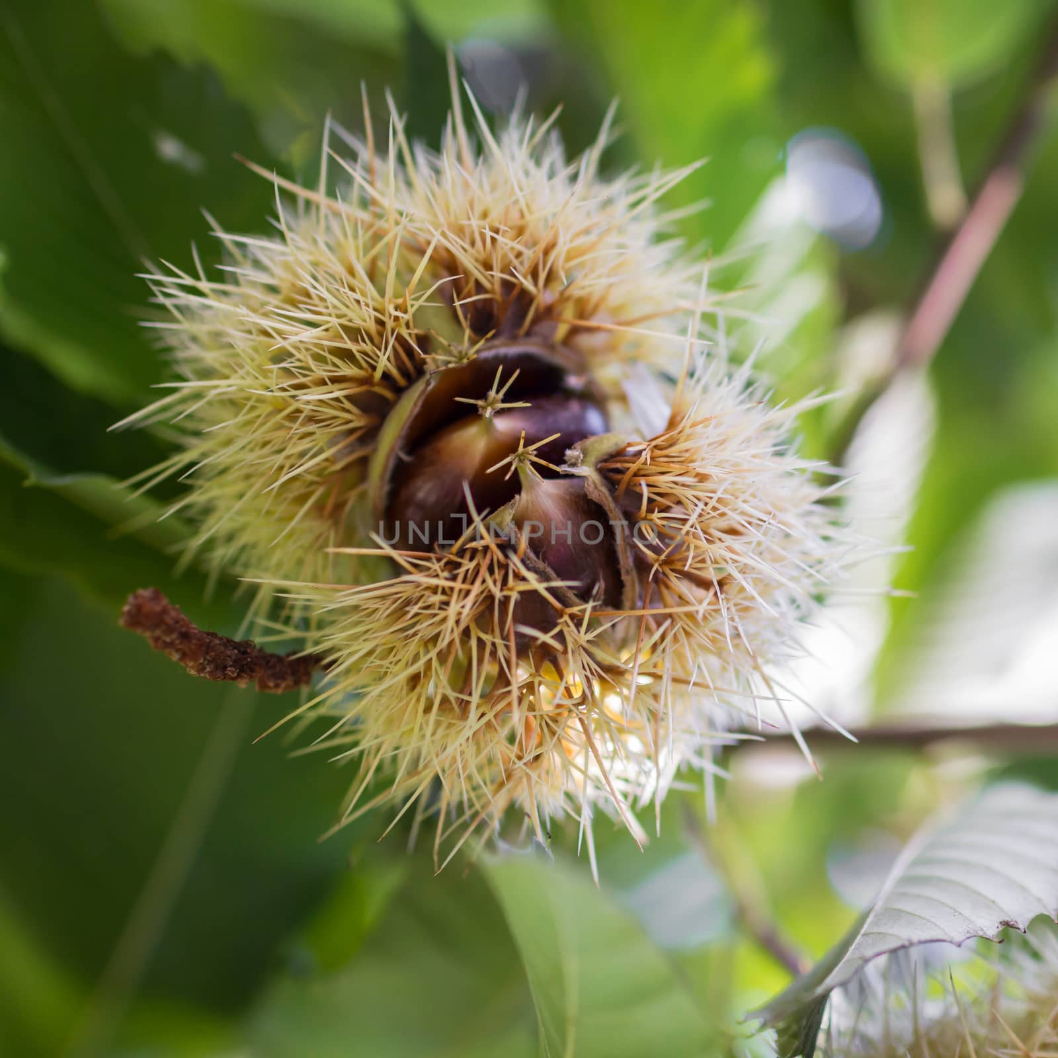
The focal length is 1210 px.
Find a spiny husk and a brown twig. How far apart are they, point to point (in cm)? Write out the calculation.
Spiny husk: pixel (475, 606), depth ≈ 13.3 cm
Brown twig: pixel (214, 648), depth ≈ 12.6 cm
Difference across the image ≈ 2.7 cm
Depth difference = 13.3 - 12.6 = 0.7 cm
Distance = √(difference across the image² + depth difference²) = √(2.7² + 0.7²) = 2.8 cm
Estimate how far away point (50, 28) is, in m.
0.16
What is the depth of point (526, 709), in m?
0.13
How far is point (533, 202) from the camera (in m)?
0.14
